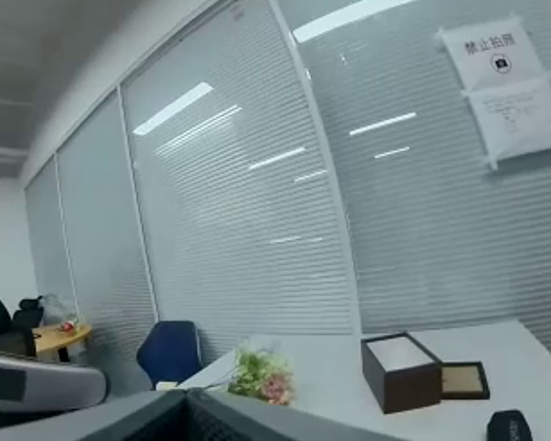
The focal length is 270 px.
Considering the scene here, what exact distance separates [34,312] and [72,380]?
10.847 feet

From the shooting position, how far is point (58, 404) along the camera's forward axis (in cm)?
10.3

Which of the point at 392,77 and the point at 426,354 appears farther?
the point at 392,77

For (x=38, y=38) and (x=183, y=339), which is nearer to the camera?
(x=183, y=339)

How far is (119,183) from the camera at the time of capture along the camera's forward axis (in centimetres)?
158.2

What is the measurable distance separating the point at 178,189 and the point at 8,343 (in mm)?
1073

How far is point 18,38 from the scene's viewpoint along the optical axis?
166.7 centimetres

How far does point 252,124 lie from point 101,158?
3.999ft

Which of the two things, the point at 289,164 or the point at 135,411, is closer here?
the point at 135,411

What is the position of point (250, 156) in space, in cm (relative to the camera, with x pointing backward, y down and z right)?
(-119.1, -27.6, -10.1)

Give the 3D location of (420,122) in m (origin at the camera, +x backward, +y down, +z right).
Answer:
(-0.936, -0.334, 0.506)

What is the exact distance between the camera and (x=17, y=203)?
2.382m

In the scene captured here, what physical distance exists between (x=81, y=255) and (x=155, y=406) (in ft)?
7.634

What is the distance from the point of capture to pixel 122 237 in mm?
1575

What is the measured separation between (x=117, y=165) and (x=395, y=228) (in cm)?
161.6

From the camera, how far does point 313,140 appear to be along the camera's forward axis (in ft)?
3.554

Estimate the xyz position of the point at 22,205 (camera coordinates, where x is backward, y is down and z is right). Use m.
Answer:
(-2.432, -0.306, -3.061)

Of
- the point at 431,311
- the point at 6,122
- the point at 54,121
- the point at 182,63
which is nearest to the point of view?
the point at 431,311

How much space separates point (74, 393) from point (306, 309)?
1026 mm

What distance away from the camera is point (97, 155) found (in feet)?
5.564

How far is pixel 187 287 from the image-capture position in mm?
1338

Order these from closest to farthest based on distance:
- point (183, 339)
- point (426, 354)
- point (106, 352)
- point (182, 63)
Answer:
point (426, 354) → point (183, 339) → point (182, 63) → point (106, 352)

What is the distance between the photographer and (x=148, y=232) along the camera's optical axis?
1471 millimetres
